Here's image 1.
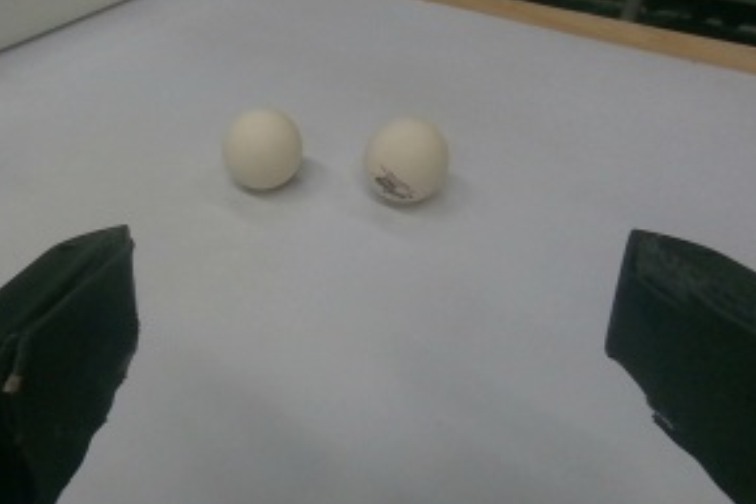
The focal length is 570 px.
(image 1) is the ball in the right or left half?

left

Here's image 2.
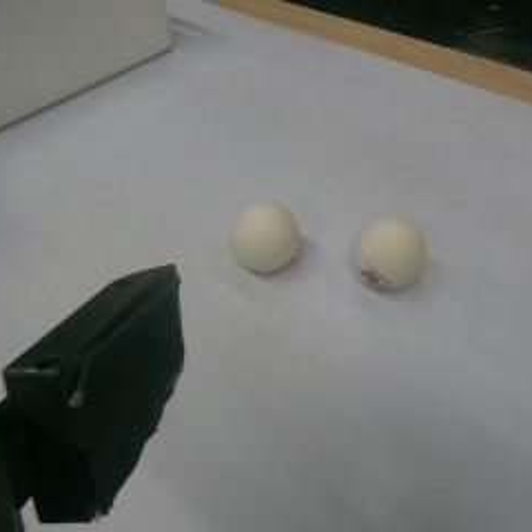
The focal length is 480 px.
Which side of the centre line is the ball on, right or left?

right

